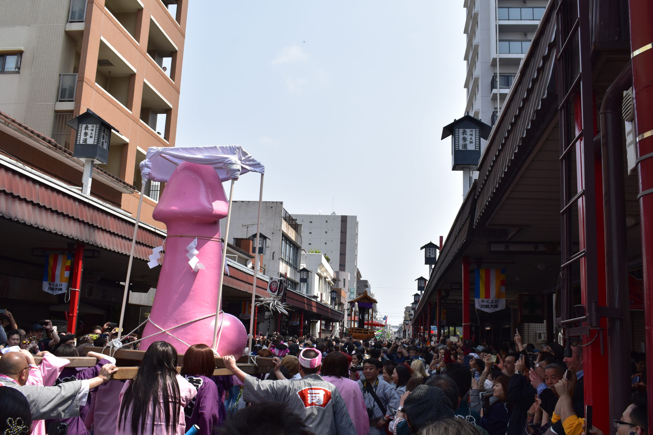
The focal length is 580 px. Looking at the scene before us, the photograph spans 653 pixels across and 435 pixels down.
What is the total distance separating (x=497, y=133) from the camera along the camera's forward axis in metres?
8.58

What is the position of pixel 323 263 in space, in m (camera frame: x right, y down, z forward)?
(-0.44, 5.87, 74.19)

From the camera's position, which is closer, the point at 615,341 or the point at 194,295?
the point at 615,341

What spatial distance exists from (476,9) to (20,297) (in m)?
43.8

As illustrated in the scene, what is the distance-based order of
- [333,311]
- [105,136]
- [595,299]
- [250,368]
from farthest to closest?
[333,311], [105,136], [250,368], [595,299]

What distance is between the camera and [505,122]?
7.95 m

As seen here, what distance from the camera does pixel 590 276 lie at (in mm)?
4188

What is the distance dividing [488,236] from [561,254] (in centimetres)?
824

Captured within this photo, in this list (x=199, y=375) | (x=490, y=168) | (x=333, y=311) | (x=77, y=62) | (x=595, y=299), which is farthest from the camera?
(x=333, y=311)

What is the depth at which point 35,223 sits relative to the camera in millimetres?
9547

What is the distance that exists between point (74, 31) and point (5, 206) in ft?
47.3

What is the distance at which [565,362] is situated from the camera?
6074 millimetres

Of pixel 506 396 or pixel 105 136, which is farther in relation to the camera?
pixel 105 136

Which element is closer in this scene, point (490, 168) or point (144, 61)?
point (490, 168)

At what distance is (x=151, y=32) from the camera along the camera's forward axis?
25156mm

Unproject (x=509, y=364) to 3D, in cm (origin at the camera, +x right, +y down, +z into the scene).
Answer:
(236, 190, 751)

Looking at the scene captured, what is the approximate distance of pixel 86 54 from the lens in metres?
20.2

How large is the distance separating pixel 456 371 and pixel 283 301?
2159 centimetres

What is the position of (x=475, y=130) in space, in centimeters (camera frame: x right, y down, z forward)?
(437, -254, 1703)

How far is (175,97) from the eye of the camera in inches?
1054

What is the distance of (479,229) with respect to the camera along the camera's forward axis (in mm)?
12477

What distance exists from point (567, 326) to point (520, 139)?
2.60 metres

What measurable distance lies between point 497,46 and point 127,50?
706 inches
